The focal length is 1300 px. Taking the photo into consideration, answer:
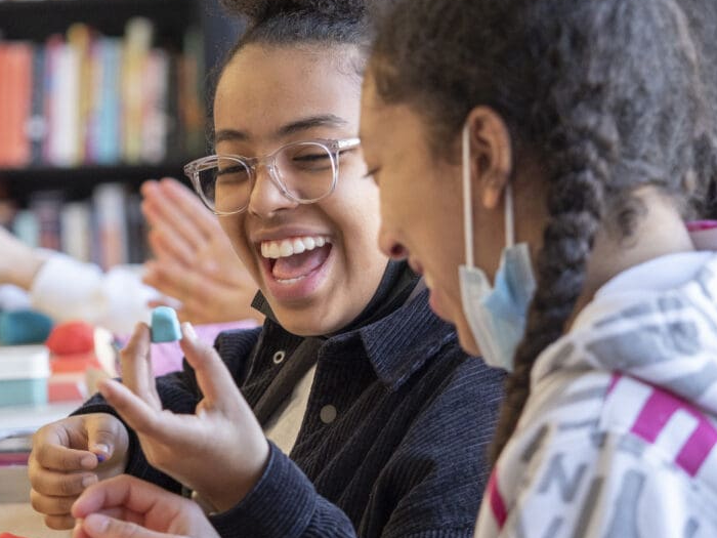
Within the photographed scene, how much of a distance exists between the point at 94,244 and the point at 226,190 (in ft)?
6.51

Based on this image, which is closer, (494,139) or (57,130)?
(494,139)

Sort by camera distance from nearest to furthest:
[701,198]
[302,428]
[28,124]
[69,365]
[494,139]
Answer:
[494,139] < [701,198] < [302,428] < [69,365] < [28,124]

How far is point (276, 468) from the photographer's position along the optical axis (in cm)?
88

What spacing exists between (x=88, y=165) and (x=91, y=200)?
16 cm

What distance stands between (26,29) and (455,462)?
8.33ft

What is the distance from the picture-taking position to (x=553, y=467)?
68 cm

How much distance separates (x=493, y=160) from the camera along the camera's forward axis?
0.78 m

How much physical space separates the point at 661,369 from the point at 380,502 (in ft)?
1.36

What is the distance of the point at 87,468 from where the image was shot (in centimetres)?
115

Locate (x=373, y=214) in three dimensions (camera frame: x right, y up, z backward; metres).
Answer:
(0.01, 0.05, -1.24)

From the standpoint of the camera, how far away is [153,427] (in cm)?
82

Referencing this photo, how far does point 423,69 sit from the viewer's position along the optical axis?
82 centimetres

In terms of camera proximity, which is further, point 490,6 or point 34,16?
point 34,16

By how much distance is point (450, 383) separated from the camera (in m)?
1.09

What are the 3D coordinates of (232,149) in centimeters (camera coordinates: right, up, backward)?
(-12, 12, -125)

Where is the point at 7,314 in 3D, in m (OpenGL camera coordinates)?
(-0.59, -0.08, -2.17)

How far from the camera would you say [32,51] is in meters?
3.12

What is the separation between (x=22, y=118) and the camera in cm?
314

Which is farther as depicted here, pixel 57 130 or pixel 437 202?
pixel 57 130

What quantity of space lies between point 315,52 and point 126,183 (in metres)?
2.07

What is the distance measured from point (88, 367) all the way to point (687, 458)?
1.20 meters

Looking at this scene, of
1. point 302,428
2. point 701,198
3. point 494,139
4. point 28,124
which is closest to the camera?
point 494,139
